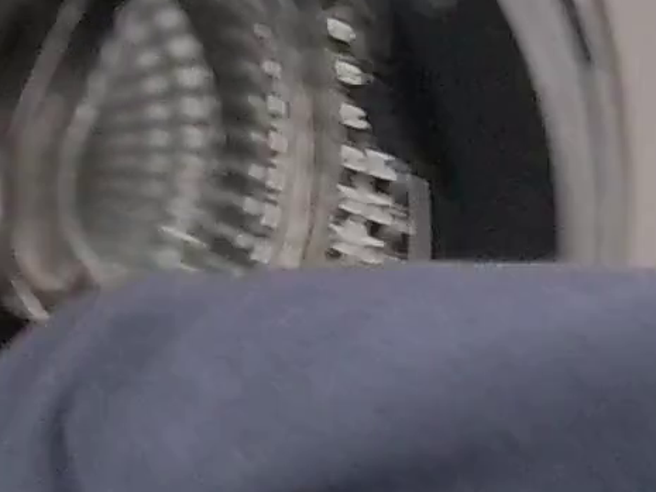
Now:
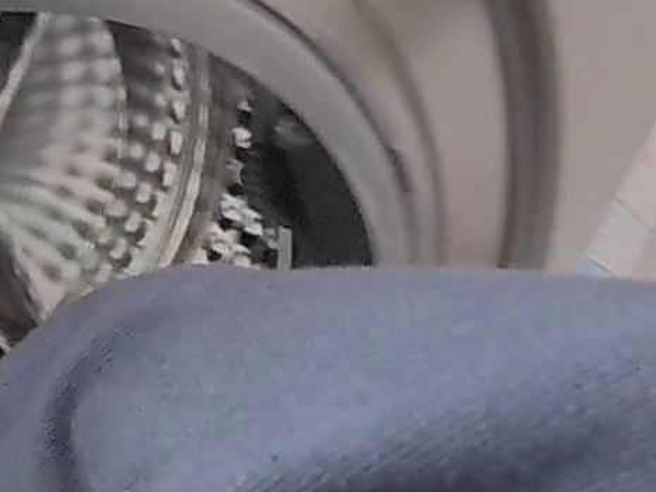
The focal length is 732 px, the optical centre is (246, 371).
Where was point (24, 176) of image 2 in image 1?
[111, 203]
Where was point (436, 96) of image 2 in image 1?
out of view
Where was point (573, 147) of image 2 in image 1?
out of view
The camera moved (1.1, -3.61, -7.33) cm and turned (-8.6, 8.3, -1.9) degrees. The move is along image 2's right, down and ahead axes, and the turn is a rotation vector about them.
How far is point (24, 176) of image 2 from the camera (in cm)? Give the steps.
Match in image 1: (111, 203)
Lens distortion: too large to triangulate
Estimated depth ≈ 46.0 cm
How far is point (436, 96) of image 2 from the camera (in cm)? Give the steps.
Match in image 1: out of view, so can't triangulate
Estimated depth ≈ 22.0 cm
